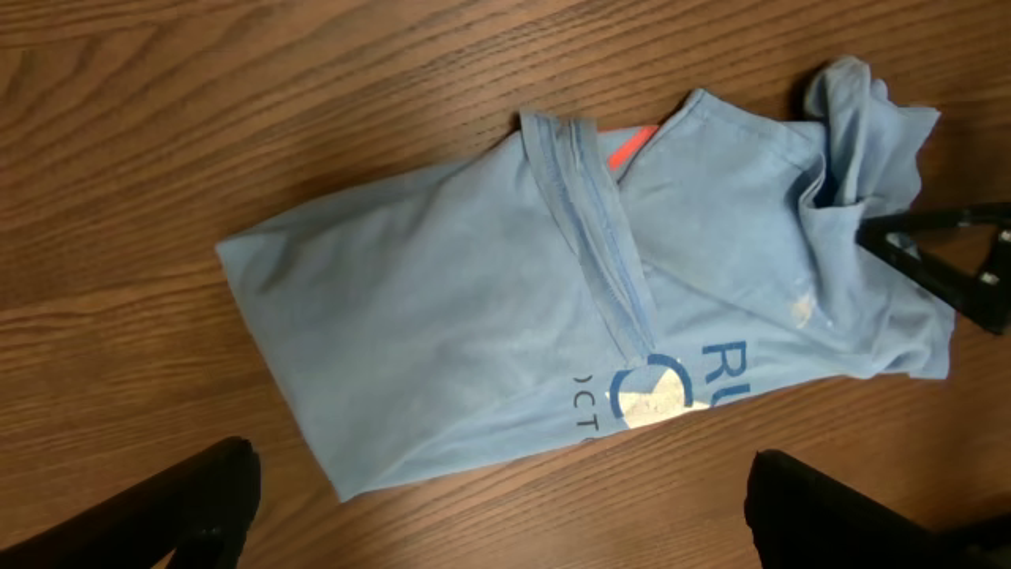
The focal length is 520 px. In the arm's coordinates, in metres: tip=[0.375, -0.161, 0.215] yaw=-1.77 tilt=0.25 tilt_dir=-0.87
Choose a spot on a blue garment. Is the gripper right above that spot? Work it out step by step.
Blue garment: pixel (517, 301)
Going straight down, the gripper lands at: (446, 246)
Offset right in the image ≈ 0.044 m
Offset up in the image ≈ -0.035 m
Image right, in the arm's axes = (cos(yaw), sin(yaw)) = (cos(-1.77), sin(-1.77)) = (-0.198, -0.980)
Image up, in the arm's axes = (-sin(yaw), cos(yaw)) = (0.980, -0.198)
Move = offset right · image right + offset up · image up = 0.044 · (-0.198, -0.980) + (-0.035) · (0.980, -0.198) = (-0.043, -0.036) m
New position = tip + move = (0.375, -0.161) + (-0.043, -0.036) = (0.332, -0.197) m
Distance to move = √((-0.043)² + (-0.036)²) = 0.056 m
Lined up (within 0.02 m)? 0.056 ≥ 0.02, so no
